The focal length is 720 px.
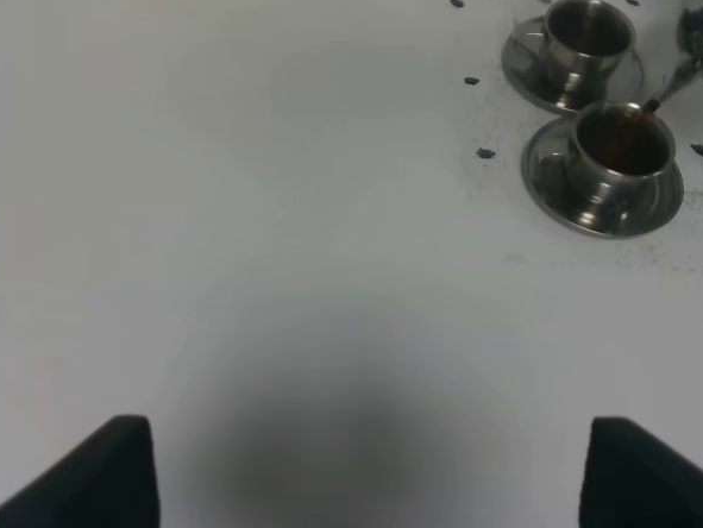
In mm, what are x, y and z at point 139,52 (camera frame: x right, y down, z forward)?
(-136, -136, 468)

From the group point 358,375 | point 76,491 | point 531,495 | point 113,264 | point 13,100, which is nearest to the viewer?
point 76,491

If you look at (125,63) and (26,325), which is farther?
(125,63)

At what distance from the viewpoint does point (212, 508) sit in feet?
1.049

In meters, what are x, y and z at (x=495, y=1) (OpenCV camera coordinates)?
(0.103, -0.188, 0.521)

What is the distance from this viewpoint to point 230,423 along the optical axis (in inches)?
13.40

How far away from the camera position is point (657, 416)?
1.165 ft

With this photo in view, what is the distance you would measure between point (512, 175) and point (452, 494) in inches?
7.69

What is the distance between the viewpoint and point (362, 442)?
33.9cm

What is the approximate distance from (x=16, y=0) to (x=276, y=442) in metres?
0.355

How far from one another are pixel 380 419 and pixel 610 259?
0.533 feet

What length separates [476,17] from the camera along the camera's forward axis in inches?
20.06

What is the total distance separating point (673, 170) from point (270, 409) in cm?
27.8

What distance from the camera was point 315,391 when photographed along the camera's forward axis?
0.352 meters

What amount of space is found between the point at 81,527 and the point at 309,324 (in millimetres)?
280

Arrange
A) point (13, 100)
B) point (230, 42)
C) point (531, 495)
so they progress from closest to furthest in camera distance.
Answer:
point (531, 495) → point (13, 100) → point (230, 42)

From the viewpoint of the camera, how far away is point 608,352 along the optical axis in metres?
0.373

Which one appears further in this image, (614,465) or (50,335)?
(50,335)

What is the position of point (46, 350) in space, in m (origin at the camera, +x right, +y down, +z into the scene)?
(-0.148, 0.042, 0.355)

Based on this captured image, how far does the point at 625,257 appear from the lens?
15.96 inches

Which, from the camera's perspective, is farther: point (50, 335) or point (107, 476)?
point (50, 335)

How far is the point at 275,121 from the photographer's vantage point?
17.49 inches

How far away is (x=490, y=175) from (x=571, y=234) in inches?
2.33
